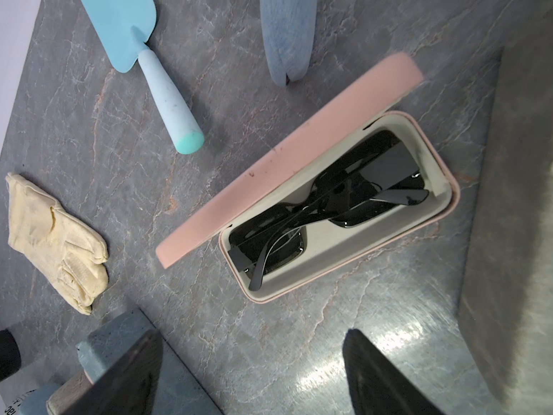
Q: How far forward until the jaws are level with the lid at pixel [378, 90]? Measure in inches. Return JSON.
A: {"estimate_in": 1.4}
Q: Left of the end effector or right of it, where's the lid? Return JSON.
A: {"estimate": "right"}
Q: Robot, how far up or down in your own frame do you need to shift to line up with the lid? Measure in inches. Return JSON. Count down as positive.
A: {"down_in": -3.3}
